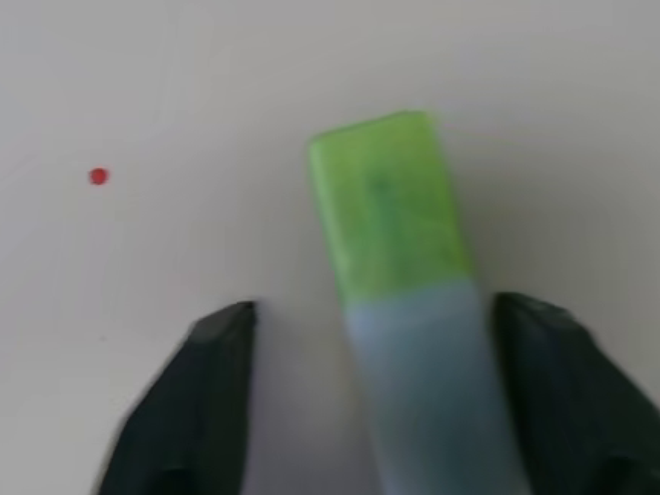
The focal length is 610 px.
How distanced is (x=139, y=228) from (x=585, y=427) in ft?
0.324

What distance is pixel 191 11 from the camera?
0.471 feet

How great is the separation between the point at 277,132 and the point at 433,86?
0.036 meters

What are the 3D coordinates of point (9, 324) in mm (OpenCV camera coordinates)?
(-72, 17, 133)

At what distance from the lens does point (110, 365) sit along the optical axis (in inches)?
5.05

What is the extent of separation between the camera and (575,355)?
9.3 cm

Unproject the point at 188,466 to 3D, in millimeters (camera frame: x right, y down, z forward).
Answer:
(-18, 28, 75)

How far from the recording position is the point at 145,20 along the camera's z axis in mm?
144

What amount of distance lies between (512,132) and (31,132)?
0.361 feet

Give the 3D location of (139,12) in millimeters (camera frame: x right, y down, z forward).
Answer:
(-44, -55, 145)

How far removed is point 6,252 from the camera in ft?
0.451

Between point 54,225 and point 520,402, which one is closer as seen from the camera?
point 520,402

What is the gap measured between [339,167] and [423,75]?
0.030m

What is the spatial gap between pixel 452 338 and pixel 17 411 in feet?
0.311

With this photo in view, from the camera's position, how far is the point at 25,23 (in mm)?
148

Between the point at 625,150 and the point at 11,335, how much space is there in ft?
0.461

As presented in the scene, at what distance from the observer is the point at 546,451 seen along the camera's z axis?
3.63 inches

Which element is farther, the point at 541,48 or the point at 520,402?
the point at 541,48

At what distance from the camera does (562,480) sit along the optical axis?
8.6cm

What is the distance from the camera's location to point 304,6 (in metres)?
0.141
